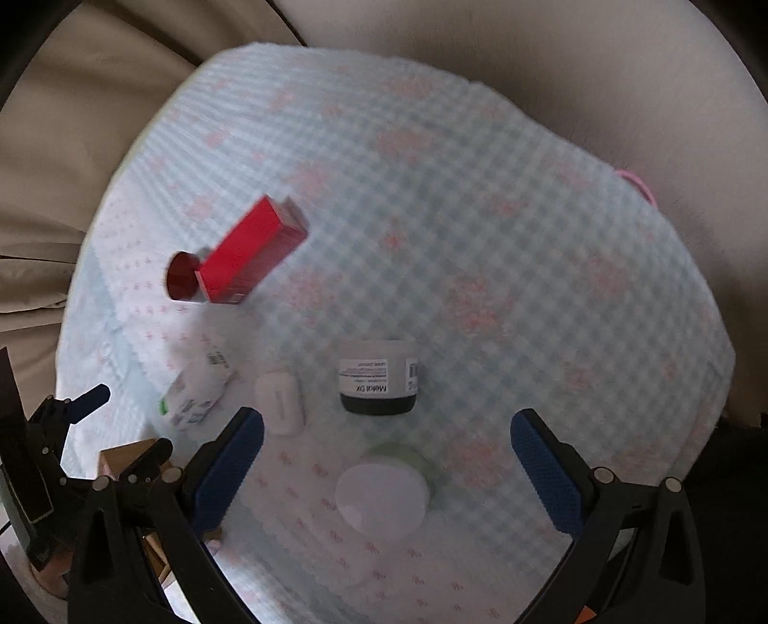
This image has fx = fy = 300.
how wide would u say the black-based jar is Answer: Approximately 5.6 centimetres.
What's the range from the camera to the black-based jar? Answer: Its depth is about 19.2 centimetres.
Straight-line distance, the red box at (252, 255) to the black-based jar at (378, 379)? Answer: Best guess: 15.3 centimetres.
